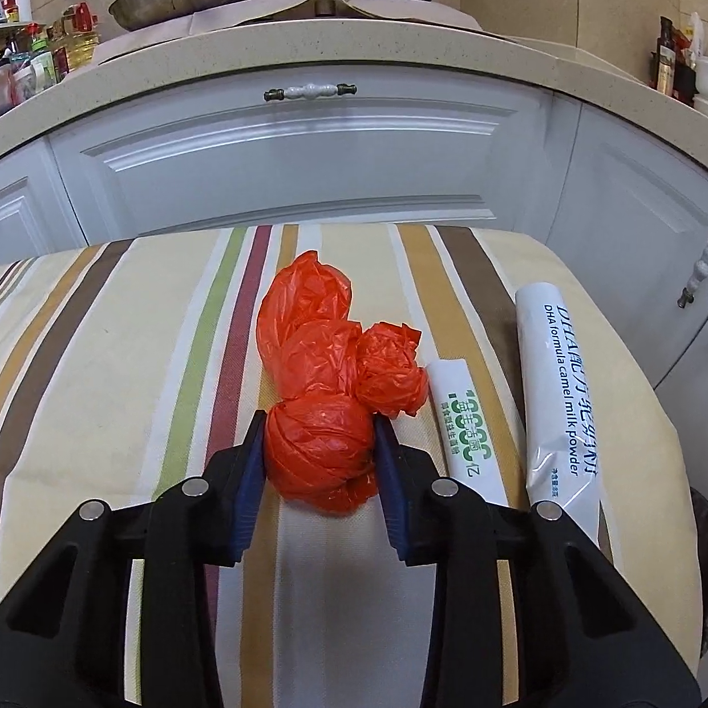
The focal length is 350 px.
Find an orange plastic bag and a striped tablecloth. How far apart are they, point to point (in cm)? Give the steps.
Orange plastic bag: at (315, 366), depth ≈ 11.0 cm
Striped tablecloth: at (64, 366), depth ≈ 17.3 cm
Difference across the image ≈ 15.6 cm
Depth difference = 17.3 - 11.0 = 6.3 cm
Straight-line distance = sqrt(difference across the image^2 + depth difference^2) = sqrt(15.6^2 + 6.3^2) = 16.8 cm
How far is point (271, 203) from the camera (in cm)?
49.4
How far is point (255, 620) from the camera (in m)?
0.090
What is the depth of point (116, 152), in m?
0.387
